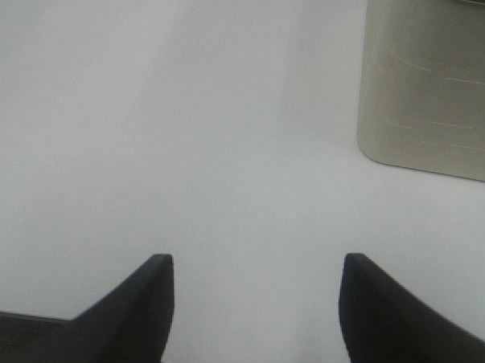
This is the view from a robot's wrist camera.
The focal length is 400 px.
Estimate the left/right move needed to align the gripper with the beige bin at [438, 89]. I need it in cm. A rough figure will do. 14 cm right
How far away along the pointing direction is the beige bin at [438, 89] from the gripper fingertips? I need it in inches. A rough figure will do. 8 in
